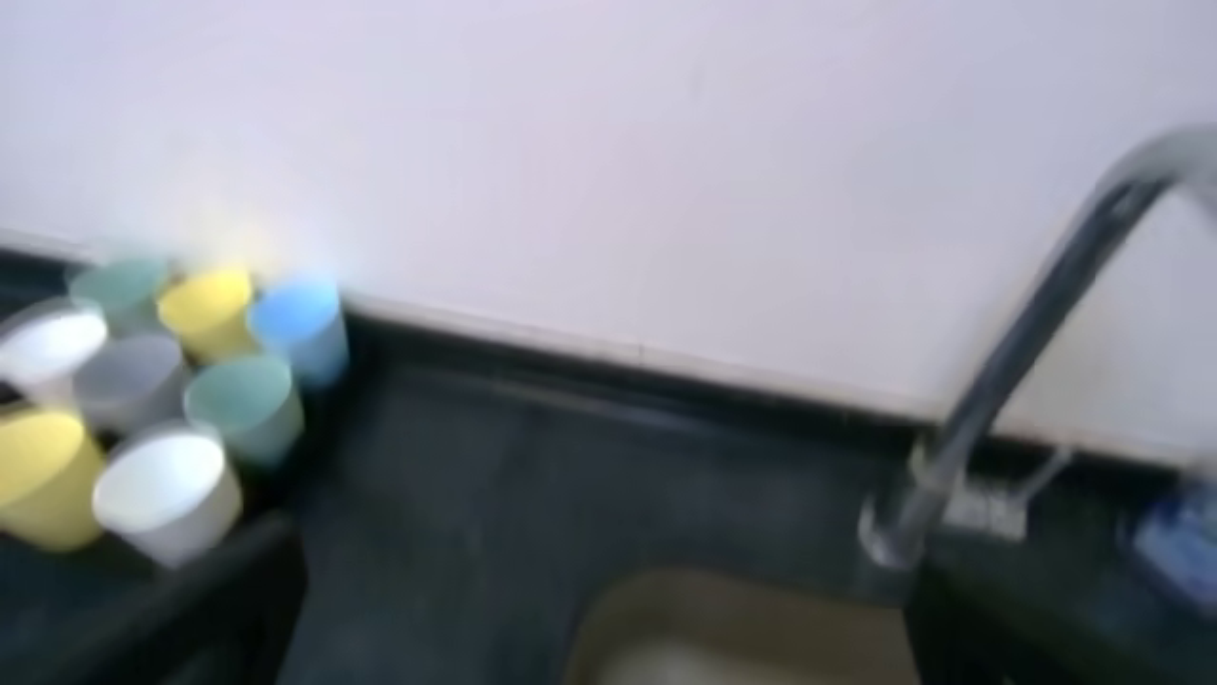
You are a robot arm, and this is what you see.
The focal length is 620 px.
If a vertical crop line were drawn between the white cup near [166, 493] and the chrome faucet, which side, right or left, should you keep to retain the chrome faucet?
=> Right
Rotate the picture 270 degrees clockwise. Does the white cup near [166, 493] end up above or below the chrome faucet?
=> Below
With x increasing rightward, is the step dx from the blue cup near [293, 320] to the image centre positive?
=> Yes
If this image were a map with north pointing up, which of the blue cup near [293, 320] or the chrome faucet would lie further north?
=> The blue cup
